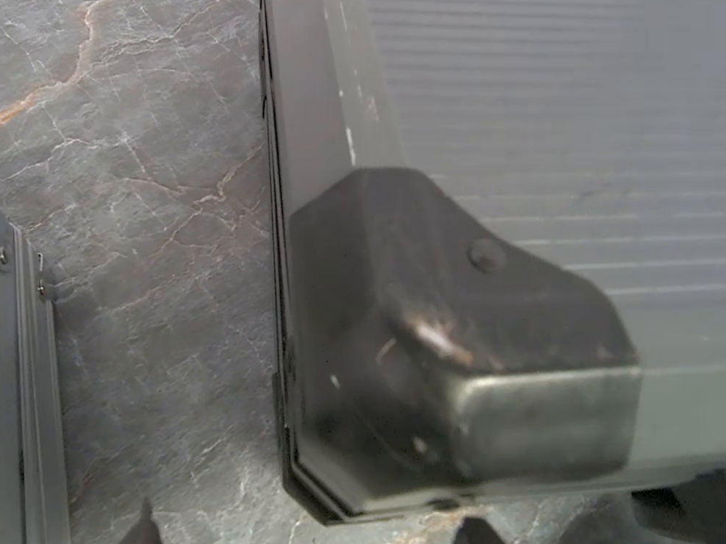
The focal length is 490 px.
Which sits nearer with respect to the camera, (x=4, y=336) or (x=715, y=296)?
(x=715, y=296)

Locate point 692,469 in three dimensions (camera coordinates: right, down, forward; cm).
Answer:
(6.3, 3.6, 10.4)

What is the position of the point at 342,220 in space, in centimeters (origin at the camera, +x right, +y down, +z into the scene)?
(-0.5, -1.0, 10.3)

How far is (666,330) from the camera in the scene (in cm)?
10.2

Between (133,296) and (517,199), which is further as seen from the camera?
(133,296)

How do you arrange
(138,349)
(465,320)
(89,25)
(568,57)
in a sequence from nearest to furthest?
1. (465,320)
2. (568,57)
3. (138,349)
4. (89,25)

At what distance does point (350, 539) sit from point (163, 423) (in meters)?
0.09

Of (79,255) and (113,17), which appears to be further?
(113,17)

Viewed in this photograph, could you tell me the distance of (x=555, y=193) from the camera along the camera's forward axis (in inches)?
4.55

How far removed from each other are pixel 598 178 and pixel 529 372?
5.4 centimetres

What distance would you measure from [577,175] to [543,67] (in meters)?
0.03

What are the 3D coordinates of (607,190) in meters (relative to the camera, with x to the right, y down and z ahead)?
(0.054, -0.017, 0.119)

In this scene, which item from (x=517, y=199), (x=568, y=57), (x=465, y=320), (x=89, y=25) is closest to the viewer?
(x=465, y=320)

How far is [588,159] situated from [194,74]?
19.8 cm

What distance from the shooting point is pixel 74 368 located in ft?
0.62

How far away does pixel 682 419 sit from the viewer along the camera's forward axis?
97 millimetres

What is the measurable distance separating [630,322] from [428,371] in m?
0.04

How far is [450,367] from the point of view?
86mm

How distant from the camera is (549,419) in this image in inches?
3.52

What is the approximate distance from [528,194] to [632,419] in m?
0.05

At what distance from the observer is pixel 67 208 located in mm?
209

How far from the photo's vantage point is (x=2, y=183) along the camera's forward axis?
0.673 feet

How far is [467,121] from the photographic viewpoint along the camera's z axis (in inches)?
4.79
